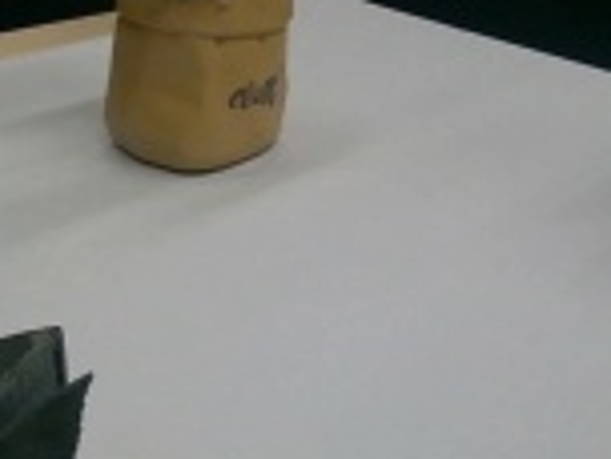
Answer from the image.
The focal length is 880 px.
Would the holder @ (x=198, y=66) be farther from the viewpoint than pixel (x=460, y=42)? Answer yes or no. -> No.
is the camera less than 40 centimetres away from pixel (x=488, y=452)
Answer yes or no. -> Yes.
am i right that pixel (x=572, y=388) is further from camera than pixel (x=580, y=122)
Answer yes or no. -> No.
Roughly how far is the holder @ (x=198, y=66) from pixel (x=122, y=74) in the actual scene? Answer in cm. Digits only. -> 3.7
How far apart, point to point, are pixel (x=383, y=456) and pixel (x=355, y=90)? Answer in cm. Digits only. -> 30.4
